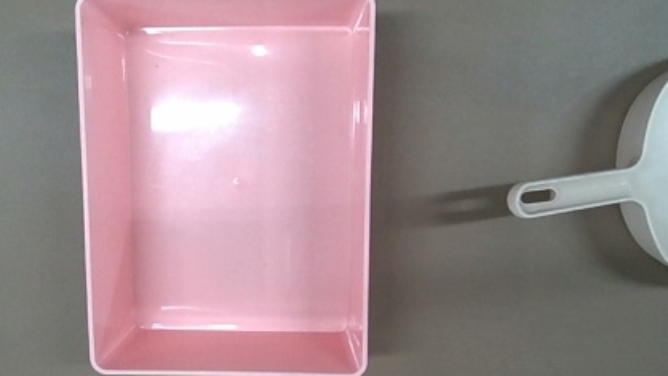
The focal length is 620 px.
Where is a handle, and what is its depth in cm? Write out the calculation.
Location: (593, 189)
Edges: (509, 203), (631, 185)
Size in pixels = sqrt((631 - 509)^2 + (203 - 185)^2) = 123 px
Actual size: about 12.2 cm
Distance from the camera = focal length * actual size / size in pixels = 620 * 12.2 / 123 = 61.5 cm
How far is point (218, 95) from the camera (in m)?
0.602
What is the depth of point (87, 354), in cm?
63.9
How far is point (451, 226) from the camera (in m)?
0.615
